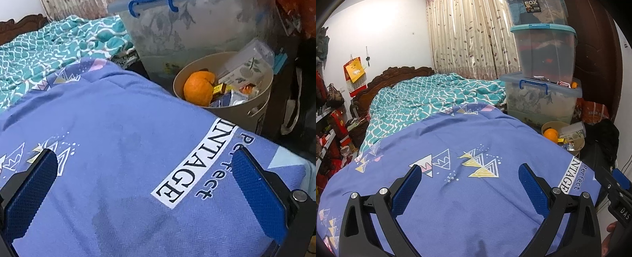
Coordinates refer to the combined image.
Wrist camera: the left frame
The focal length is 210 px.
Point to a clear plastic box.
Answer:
(246, 63)

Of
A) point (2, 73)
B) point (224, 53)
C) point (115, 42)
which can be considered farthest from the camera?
point (2, 73)

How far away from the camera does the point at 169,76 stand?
682mm

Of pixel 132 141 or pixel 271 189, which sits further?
pixel 132 141

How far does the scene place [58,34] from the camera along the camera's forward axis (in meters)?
1.552

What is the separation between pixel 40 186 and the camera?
0.293 ft

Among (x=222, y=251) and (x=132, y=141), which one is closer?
(x=222, y=251)

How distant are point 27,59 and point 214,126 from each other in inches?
69.44

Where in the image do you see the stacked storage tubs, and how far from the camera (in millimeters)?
(199, 20), 460 millimeters

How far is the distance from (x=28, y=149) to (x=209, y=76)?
43.4 cm

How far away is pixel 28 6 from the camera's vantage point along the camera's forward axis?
6.180 ft

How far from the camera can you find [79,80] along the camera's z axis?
607mm

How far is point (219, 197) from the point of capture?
0.705ft

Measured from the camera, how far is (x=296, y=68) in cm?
67.4

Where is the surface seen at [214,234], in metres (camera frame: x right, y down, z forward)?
(0.056, 0.106, 0.186)

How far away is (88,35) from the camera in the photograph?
117.0 centimetres

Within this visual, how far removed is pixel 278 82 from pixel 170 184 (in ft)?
2.062

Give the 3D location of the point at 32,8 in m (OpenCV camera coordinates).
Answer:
(-1.512, -1.396, 1.939)

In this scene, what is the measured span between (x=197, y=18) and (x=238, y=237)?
46.5 cm

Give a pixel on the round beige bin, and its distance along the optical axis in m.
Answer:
(251,109), 0.362 m
